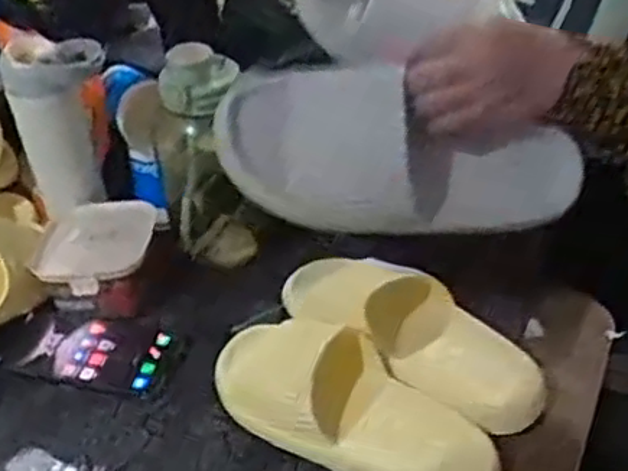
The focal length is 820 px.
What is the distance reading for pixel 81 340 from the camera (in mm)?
747

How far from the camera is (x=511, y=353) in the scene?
68.7 cm

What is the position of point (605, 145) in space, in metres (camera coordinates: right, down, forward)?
(0.210, -0.065, 0.594)

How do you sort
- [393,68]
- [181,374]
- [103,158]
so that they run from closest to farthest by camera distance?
[393,68], [181,374], [103,158]

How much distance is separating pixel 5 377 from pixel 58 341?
56 mm

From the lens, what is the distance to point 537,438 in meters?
0.634

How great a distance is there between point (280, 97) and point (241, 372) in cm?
23.3

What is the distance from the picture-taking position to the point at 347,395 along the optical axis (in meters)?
0.636

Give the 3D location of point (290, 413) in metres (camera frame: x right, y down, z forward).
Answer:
(-0.018, 0.136, 0.630)

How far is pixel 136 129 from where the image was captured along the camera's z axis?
827mm

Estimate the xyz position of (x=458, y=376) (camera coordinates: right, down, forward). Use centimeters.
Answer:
(11.7, 11.4, 66.8)

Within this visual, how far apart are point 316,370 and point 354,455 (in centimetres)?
7.3

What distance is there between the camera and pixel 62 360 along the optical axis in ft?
2.403

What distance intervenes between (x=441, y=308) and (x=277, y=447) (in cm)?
18.1

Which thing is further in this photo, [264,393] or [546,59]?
[264,393]

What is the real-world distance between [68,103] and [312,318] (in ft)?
1.075

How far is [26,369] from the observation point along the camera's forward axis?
0.737m

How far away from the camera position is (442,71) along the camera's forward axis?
556 millimetres

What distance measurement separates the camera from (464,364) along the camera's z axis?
2.216 feet

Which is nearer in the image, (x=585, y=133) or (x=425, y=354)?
(x=585, y=133)

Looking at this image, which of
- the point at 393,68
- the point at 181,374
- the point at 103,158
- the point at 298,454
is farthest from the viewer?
the point at 103,158

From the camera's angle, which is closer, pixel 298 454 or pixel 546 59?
pixel 546 59

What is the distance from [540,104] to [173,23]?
46.3 centimetres
